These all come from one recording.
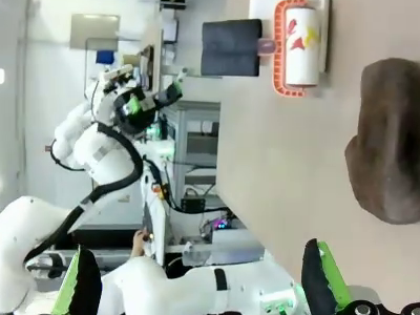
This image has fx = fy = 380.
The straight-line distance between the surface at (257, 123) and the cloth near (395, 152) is 0.43m.
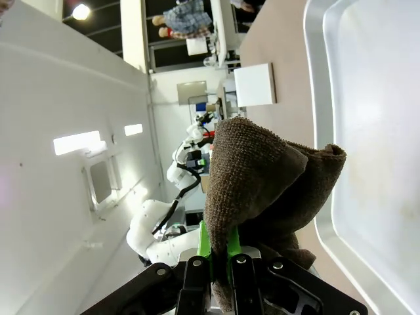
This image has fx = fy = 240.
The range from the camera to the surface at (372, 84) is 0.21m.
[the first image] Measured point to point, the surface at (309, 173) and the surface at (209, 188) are 1.94m apart.
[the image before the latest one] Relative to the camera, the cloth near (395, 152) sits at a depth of 0.33m.
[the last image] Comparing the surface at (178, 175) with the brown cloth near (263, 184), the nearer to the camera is the brown cloth near (263, 184).
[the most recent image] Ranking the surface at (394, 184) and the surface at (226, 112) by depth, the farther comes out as the surface at (226, 112).
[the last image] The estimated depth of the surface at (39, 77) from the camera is 1.82m.
